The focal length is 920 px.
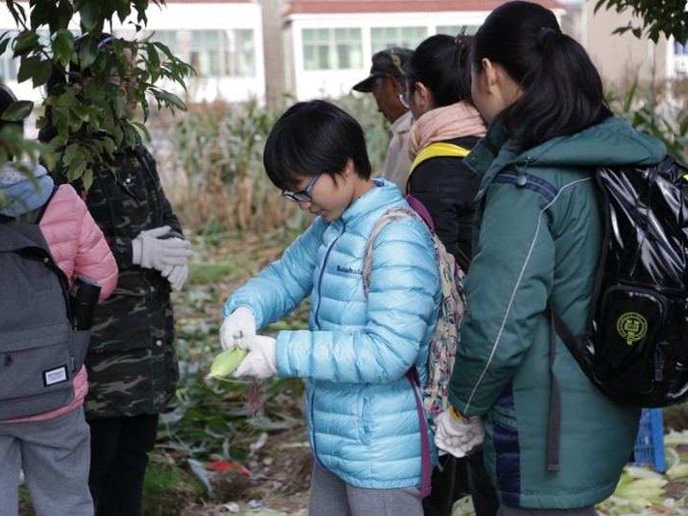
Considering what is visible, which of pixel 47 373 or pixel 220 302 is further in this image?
pixel 220 302

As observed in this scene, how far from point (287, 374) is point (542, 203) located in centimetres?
69

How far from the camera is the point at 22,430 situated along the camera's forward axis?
7.97 feet

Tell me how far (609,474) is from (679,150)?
11.1 ft

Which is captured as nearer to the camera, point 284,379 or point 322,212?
point 322,212

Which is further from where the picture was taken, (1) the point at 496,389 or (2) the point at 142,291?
(2) the point at 142,291

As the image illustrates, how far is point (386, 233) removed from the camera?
2.15 meters

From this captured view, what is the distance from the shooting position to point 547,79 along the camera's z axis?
1927 millimetres

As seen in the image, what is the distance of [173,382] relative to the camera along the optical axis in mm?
3193

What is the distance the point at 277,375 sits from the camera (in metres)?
2.19

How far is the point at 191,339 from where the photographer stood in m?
6.29

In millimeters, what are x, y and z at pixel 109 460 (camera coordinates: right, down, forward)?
(-779, 673, 3061)

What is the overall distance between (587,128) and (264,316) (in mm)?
945

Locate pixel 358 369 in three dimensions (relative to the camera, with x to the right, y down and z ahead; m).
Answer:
(0.03, 0.25, 2.08)

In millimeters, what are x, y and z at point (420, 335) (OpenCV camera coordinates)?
(176, 179, 2119)

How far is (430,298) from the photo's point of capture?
7.03ft

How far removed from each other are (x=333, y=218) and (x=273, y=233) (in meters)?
7.08

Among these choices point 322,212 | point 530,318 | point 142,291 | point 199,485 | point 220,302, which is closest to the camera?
point 530,318

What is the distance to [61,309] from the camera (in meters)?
2.42

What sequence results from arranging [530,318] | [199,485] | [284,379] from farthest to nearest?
[284,379], [199,485], [530,318]

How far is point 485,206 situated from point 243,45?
4067 centimetres

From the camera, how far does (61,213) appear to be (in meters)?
2.50

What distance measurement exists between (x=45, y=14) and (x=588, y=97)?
3.72 feet
